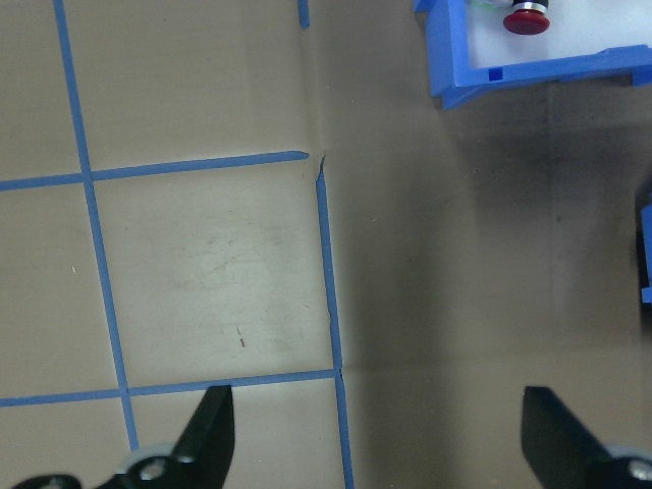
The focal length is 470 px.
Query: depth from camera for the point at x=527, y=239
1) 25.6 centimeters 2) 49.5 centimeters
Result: 2
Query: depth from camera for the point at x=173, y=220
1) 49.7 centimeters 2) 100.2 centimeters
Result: 1
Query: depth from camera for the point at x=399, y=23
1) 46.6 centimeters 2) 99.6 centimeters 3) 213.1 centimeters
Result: 1
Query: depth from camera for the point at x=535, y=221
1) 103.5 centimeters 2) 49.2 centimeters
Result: 2
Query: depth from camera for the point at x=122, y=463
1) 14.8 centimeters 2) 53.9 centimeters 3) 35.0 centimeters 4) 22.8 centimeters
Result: 2
